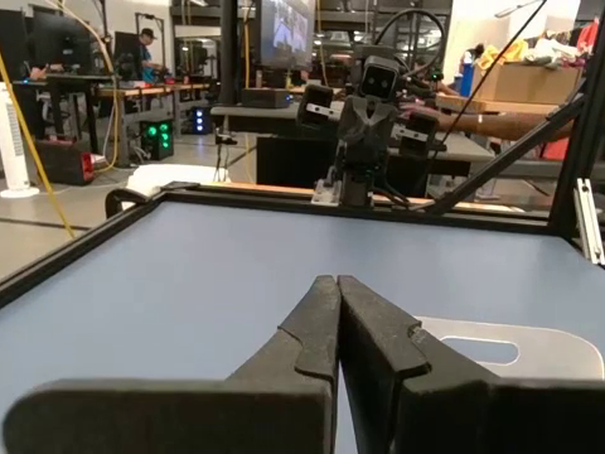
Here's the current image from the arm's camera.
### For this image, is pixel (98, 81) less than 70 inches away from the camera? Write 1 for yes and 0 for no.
0

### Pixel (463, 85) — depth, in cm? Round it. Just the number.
241

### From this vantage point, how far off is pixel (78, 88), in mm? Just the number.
3951

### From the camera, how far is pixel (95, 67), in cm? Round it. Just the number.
397

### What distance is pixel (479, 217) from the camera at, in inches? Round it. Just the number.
29

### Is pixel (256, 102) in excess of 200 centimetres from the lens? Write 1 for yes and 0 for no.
0

